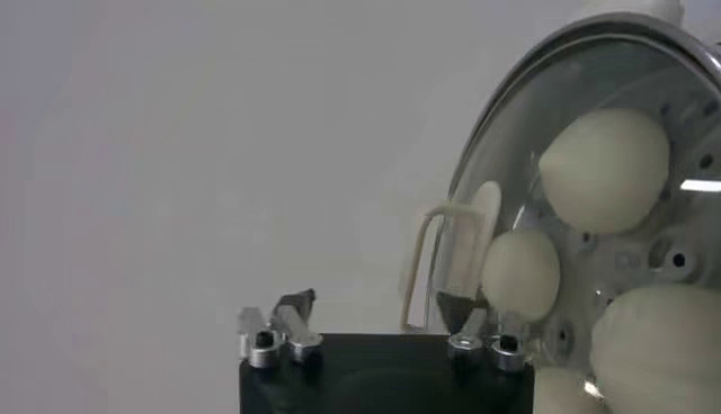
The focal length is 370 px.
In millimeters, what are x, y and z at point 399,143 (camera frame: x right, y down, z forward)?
(52, -91, 520)

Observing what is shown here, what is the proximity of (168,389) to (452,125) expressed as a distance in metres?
0.577

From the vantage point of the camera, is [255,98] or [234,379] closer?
[255,98]

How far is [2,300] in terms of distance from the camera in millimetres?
528

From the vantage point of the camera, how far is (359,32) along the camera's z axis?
48.7cm

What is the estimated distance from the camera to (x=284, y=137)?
0.505 metres

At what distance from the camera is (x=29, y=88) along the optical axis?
0.486m

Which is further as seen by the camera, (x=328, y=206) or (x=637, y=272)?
(x=328, y=206)

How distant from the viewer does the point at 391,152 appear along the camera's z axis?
20.57 inches

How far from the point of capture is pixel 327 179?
1.707ft

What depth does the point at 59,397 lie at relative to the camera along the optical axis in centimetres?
54.6

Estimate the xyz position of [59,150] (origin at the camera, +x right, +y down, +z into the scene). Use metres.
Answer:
(-0.414, -0.080, 0.500)

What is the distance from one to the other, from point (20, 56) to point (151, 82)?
0.554ft

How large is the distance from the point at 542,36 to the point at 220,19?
0.429m

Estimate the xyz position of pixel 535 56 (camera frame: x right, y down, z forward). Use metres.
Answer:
(0.110, -0.096, 0.233)

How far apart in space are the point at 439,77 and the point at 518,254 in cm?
31.9

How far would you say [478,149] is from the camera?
0.310 meters

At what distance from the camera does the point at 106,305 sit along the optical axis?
536mm

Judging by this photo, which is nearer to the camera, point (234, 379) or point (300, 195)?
point (300, 195)

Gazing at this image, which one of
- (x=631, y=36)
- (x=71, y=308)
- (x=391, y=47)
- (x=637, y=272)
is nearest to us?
(x=631, y=36)

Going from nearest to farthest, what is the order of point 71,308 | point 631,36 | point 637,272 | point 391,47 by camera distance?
point 631,36, point 637,272, point 391,47, point 71,308

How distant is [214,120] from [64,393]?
465 mm

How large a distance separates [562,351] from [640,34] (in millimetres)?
206
